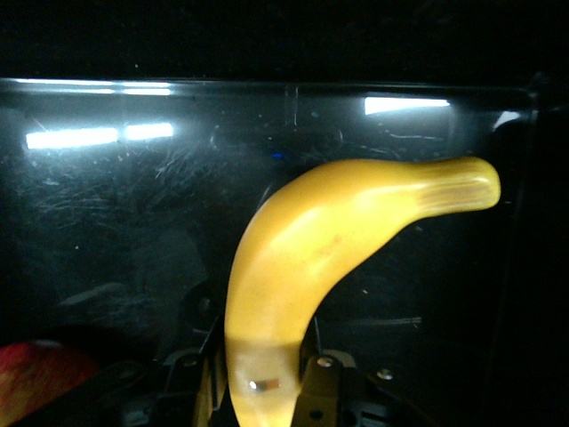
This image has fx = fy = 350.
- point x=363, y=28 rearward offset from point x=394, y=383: 0.039m
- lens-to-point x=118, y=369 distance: 0.109m
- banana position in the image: x=330, y=240
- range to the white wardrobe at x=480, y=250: white wardrobe not found
